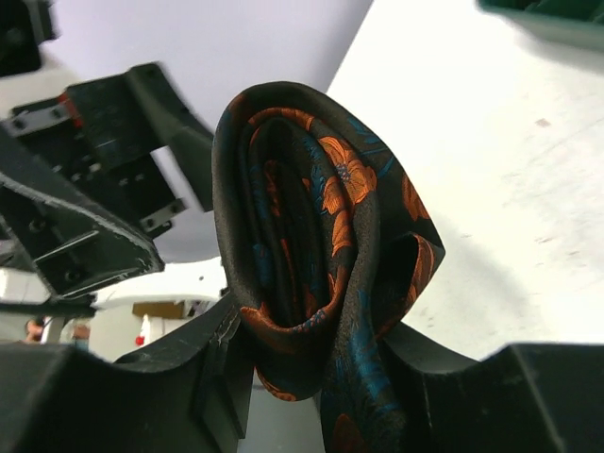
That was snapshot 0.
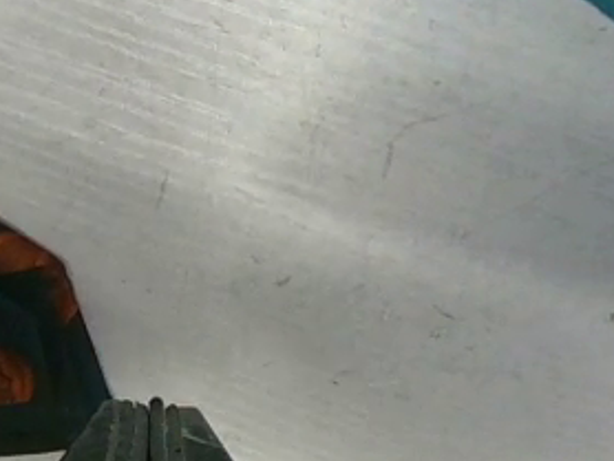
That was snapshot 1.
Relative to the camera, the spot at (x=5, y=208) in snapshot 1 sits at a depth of 217 millimeters.
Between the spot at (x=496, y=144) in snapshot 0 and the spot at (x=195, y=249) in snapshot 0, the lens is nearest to the spot at (x=496, y=144) in snapshot 0.
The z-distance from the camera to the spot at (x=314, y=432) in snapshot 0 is 561 millimeters.
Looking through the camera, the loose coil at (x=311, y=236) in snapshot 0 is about 116 millimeters away.
